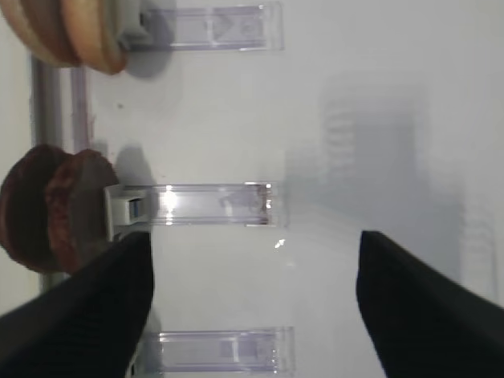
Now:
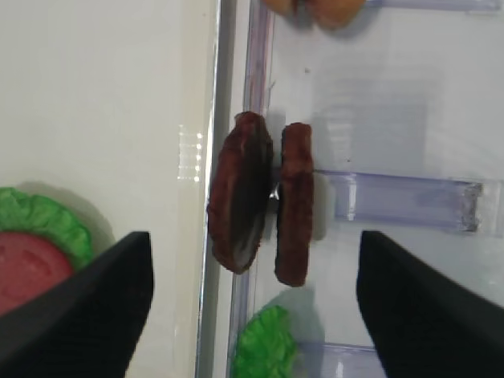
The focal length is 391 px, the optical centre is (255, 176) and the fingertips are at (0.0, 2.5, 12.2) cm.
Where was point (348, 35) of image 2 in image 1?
[150, 75]
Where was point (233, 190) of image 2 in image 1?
[9, 205]
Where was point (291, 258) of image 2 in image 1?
[61, 253]
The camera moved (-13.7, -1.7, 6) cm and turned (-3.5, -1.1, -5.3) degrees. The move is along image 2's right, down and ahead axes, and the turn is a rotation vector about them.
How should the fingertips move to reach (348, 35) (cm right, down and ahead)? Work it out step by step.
Match in image 1: (150, 75)
Lens distortion: small
Corrected for the turn = (150, 75) rotated by (3.5, 1.1, 5.3) degrees = (167, 41)
Disparity in x = 167 - 348 = -181 px
Pixels from centre = 167 - 255 = -88 px
Depth = (focal length * move right - pixels from centre * move ahead) / disparity = (391 * (-13.7) - (-88) * 6) / (-181) = (-5356.7 - (-528)) / (-181) = -4828.7 / (-181) = 26.7 cm
Right of the camera = (x - centre x) * depth / focal length = (348 - 255) * 26.7 / 391 = 6.4 cm
Down from the camera = (y - centre y) * depth / focal length = (35 - 176) * 26.7 / 391 = -9.6 cm
Offset = (right, down, depth) - fingertips = (6.4, -9.6, 26.7) - (0.0, 2.5, 12.2) = (6.4, -12.1, 14.5) cm
Between the fingers? no
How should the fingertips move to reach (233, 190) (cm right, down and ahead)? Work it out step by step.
Match in image 1: (9, 205)
Lens distortion: small
Corrected for the turn = (9, 205) rotated by (3.5, 1.1, 5.3) degrees = (19, 159)
Disparity in x = 19 - 233 = -214 px
Pixels from centre = 19 - 255 = -236 px
Depth = (focal length * move right - pixels from centre * move ahead) / disparity = (391 * (-13.7) - (-236) * 6) / (-214) = (-5356.7 - (-1416)) / (-214) = -3940.7 / (-214) = 18.4 cm
Right of the camera = (x - centre x) * depth / focal length = (233 - 255) * 18.4 / 391 = -1.0 cm
Down from the camera = (y - centre y) * depth / focal length = (190 - 176) * 18.4 / 391 = 0.7 cm
Offset = (right, down, depth) - fingertips = (-1.0, 0.7, 18.4) - (0.0, 2.5, 12.2) = (-1.0, -1.8, 6.2) cm
Between the fingers? no
